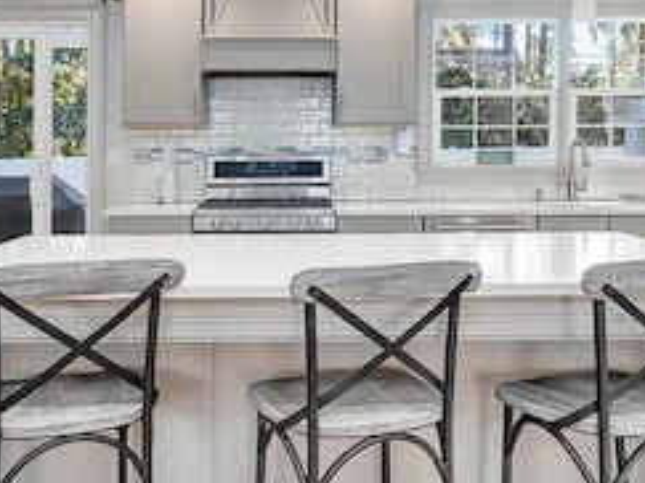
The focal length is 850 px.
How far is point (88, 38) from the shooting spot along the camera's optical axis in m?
5.24

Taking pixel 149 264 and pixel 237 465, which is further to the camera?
pixel 237 465

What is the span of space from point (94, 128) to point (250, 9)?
127cm

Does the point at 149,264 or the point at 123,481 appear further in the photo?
the point at 123,481

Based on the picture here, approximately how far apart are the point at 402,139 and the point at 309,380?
3626mm

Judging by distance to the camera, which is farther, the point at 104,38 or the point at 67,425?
the point at 104,38

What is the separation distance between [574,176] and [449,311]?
3615 millimetres

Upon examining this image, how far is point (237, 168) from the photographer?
203 inches

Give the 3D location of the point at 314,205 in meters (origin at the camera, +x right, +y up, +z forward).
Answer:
(-0.05, 0.21, 4.89)

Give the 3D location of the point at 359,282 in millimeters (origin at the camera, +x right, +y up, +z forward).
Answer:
(79, -85, 1806)

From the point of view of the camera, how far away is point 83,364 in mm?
2336

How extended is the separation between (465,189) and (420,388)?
3.44 m

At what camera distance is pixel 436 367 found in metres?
2.38

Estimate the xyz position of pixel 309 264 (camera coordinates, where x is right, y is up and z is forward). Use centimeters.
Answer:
(-4, -6, 234)

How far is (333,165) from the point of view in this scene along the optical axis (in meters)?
5.28

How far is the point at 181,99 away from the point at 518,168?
2141 mm

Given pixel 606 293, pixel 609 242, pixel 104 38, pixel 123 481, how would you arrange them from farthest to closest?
1. pixel 104 38
2. pixel 609 242
3. pixel 123 481
4. pixel 606 293

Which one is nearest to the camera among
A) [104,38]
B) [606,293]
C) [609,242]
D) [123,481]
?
[606,293]

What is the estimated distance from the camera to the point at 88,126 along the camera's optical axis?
5.28 m

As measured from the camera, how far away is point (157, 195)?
5.29 meters

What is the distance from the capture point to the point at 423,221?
4739 millimetres

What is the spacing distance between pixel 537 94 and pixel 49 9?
3114 millimetres

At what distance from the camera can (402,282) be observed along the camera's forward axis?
5.97 ft
